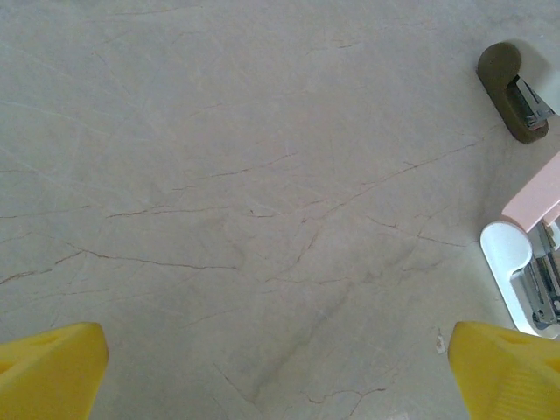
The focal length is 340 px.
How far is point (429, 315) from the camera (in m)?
0.166
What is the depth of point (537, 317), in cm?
17.2
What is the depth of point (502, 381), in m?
0.073
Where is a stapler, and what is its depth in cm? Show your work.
Location: (518, 73)
Edges: (504, 42), (547, 117)
Span in pixels = √((547 - 504)² + (117 - 42)²) = 86 px
Physical span ≈ 5.3 cm
Distance from the camera = focal length · physical span / span in pixels = 340 · 5.3 / 86 = 21.0 cm
